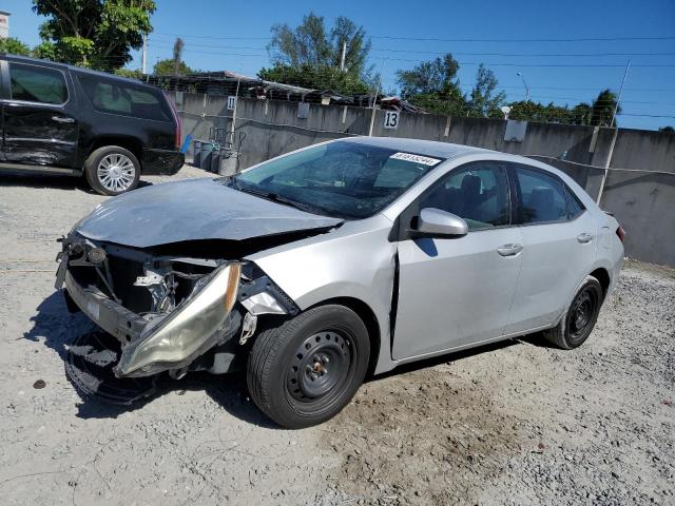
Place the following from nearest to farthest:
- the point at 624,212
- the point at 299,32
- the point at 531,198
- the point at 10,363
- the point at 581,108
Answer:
the point at 10,363, the point at 531,198, the point at 624,212, the point at 581,108, the point at 299,32

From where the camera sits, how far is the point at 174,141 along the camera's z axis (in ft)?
30.7

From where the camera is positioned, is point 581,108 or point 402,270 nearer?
point 402,270

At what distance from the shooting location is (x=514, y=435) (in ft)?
11.2

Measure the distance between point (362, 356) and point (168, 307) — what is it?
3.72 ft

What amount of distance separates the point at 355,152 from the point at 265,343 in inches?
71.8

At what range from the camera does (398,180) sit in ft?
11.9

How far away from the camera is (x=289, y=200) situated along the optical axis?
363cm

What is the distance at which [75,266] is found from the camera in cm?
333

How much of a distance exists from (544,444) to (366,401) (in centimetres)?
112

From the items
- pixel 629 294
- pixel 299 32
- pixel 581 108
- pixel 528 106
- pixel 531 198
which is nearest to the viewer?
pixel 531 198

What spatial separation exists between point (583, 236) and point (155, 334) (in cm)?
356

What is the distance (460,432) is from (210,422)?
58.9 inches

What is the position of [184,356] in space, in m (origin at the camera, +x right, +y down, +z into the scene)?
(-0.74, 0.50, 2.64)

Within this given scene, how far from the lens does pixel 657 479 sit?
3162 mm

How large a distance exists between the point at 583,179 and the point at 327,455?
29.9 ft

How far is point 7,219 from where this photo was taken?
21.8 ft

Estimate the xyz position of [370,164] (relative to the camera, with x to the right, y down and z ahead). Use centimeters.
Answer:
(23, -62, 388)

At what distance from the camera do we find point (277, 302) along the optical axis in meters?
2.79

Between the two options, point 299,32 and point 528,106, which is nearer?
point 528,106

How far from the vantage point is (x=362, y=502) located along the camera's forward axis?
2.62m

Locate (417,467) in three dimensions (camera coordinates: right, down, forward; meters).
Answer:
(0.43, 1.15, 2.95)
